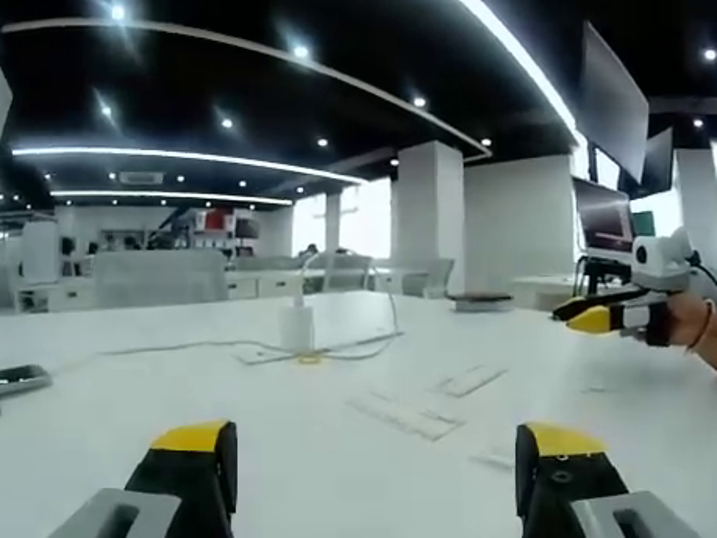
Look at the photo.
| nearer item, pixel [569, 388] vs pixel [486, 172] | pixel [569, 388] |
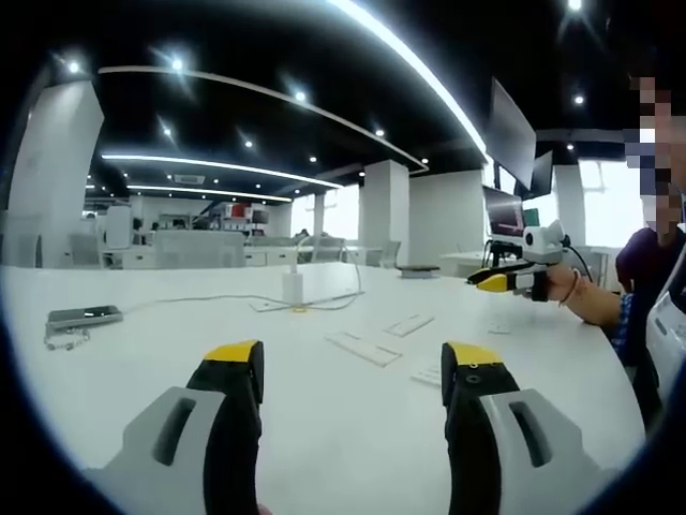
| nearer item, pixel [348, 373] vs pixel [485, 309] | pixel [348, 373] |
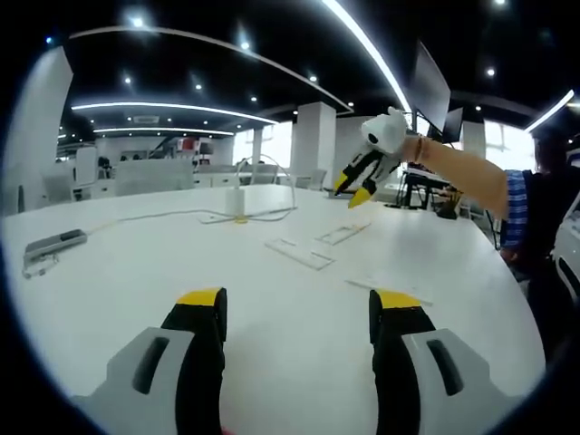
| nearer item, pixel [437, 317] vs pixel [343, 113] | pixel [437, 317] |
